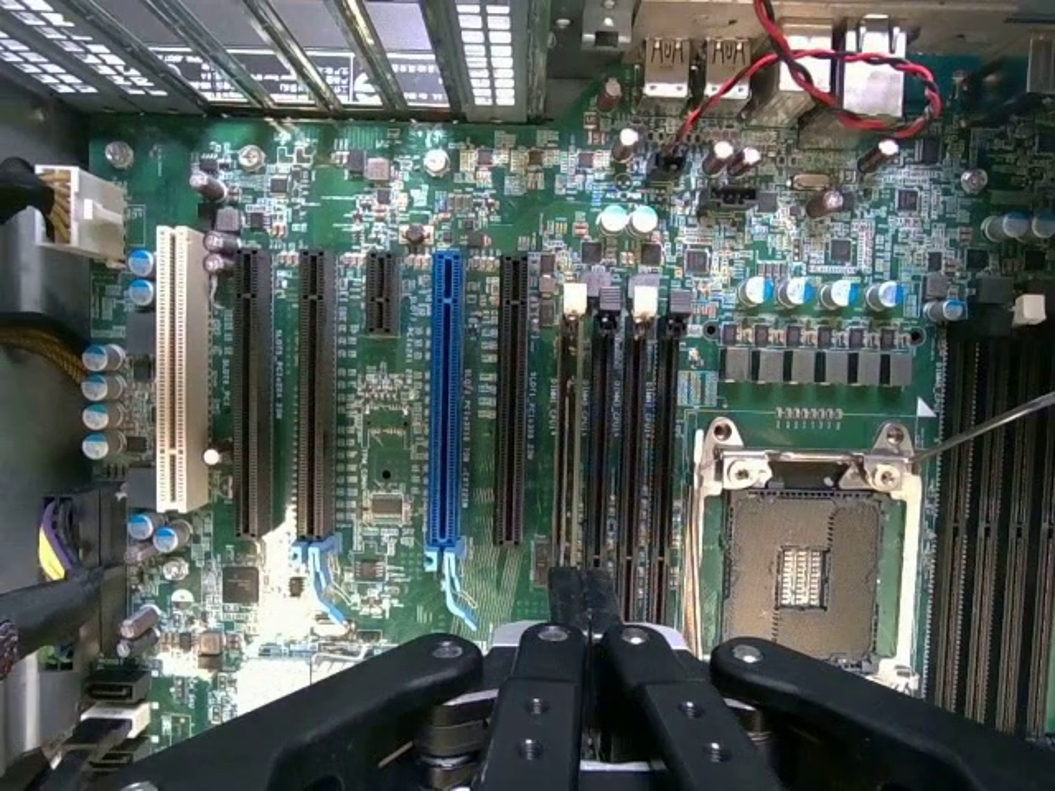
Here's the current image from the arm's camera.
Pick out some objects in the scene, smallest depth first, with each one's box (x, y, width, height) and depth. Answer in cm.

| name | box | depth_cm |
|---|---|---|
| white power connector | [35, 165, 90, 100] | 18.8 |
| green motherboard | [91, 74, 931, 673] | 20.5 |

